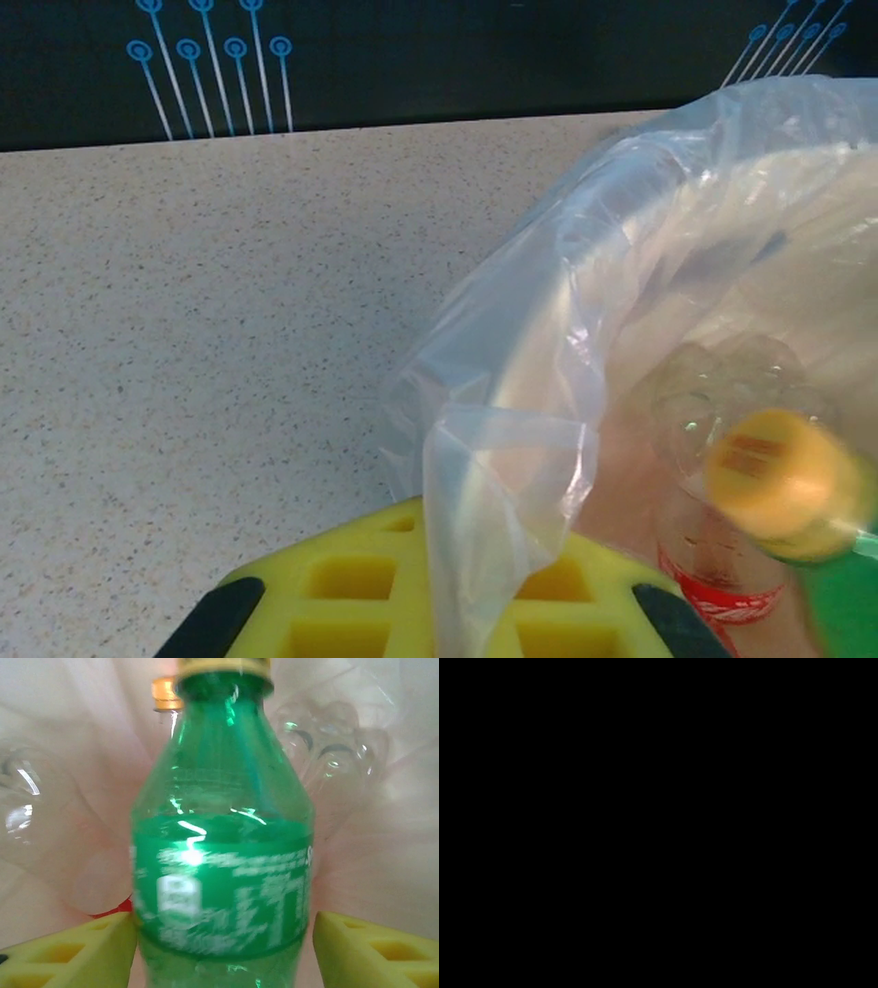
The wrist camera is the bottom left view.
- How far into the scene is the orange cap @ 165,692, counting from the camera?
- It's 170 mm away.
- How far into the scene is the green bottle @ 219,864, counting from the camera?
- It's 68 mm away.
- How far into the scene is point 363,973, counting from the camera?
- It's 63 mm away.
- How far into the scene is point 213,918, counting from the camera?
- It's 71 mm away.
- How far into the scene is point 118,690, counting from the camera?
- It's 174 mm away.
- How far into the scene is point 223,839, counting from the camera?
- It's 68 mm away.
